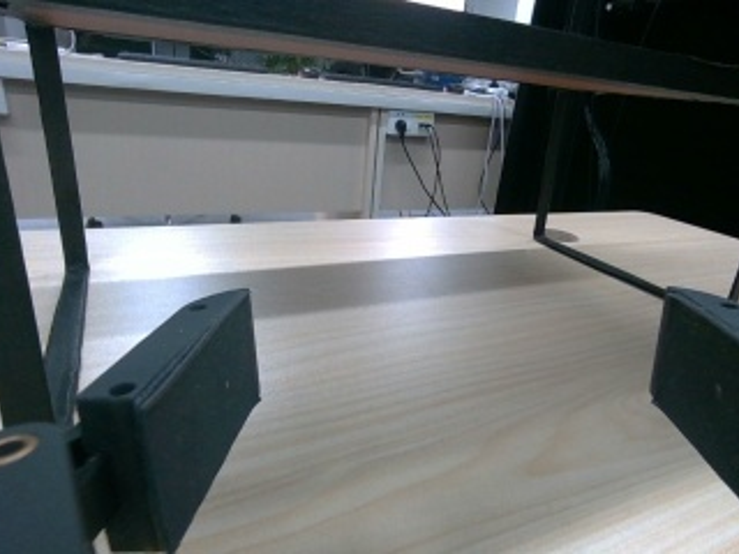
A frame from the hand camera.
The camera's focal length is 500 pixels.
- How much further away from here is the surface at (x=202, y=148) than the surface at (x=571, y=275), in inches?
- Roughly 39.4 inches
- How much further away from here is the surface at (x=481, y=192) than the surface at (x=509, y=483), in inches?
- Roughly 61.2 inches
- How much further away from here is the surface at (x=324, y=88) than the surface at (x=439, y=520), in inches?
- Roughly 47.3 inches
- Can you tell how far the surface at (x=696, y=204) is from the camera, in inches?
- Roughly 40.2 inches
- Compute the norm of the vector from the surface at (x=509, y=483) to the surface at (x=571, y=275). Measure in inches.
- Roughly 8.8 inches
